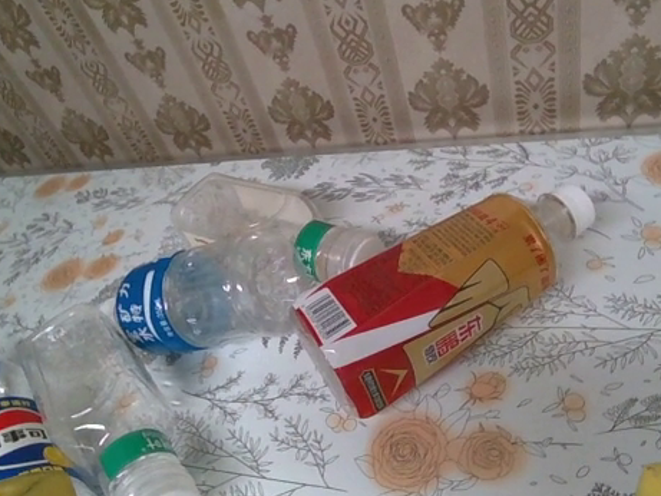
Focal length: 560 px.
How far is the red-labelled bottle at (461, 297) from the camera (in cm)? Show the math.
Real span ≈ 6.8 cm
Edge pixels: (418, 232), (486, 335)
Apparent span = sqrt((486 - 418)^2 + (335 - 232)^2) = 123 px
Distance = focal length * real span / apparent span = 560 * 6.8 / 123 = 31.0 cm
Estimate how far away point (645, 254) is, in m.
0.34
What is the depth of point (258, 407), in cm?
34.1
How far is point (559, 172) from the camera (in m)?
0.41
